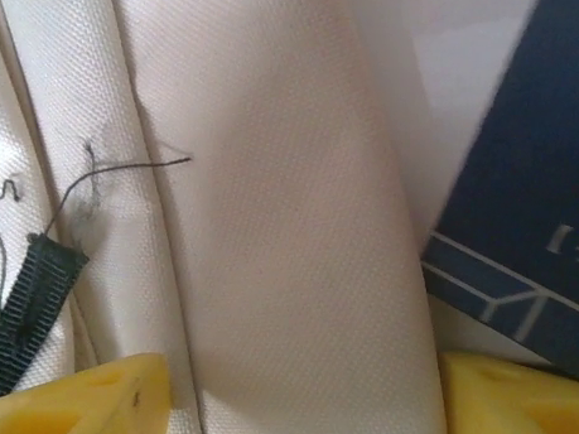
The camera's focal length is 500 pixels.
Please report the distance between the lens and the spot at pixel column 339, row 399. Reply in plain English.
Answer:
The camera depth at the spot at pixel column 339, row 399 is 0.088 m.
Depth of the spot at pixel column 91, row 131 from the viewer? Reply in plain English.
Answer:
The spot at pixel column 91, row 131 lies at roughly 0.093 m from the camera.
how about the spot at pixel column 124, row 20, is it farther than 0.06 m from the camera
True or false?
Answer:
True
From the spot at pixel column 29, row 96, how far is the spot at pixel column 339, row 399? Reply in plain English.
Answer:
The segment joining the spot at pixel column 29, row 96 and the spot at pixel column 339, row 399 has a length of 0.084 m.
